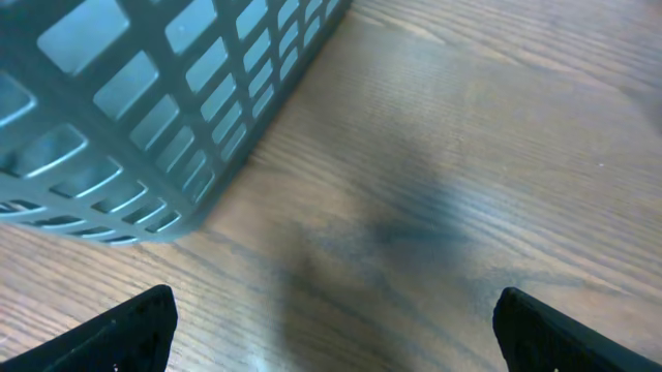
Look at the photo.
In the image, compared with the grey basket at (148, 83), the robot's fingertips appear lower.
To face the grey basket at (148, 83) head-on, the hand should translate 6.8 centimeters left and 5.2 centimeters up.
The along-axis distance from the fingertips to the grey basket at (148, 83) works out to 5.8 centimeters.
